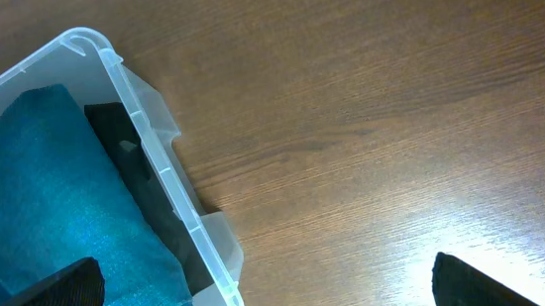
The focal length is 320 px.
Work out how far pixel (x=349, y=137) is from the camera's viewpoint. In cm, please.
36.9 cm.

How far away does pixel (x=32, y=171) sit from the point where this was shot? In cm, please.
25.7 cm.

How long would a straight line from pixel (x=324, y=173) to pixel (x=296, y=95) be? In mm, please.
95 mm.

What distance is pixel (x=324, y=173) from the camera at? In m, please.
0.370 m.

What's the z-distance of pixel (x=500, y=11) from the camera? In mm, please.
358 mm.

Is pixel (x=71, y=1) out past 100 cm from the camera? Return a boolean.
False

